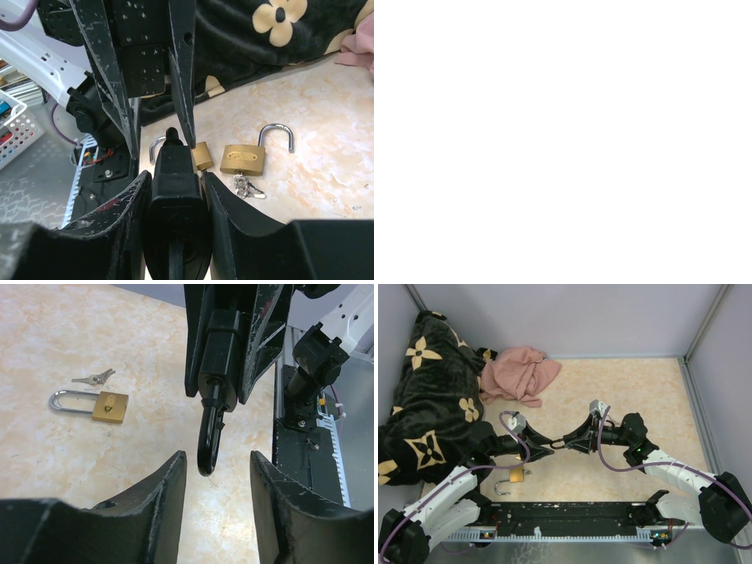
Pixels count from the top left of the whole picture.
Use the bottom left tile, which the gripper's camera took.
Measured against the claw, the brass padlock located at <110, 407> lies left.
The remaining forward travel before the fingers are even with the brass padlock located at <110, 407> is 0.200 m.
Seen from the wrist camera, the black padlock located at <221, 354> is offset from the fingertips by 0.002 m to the right.
The lateral move that lines the hand up with the shackle located at <208, 440> is 0.005 m to the left.
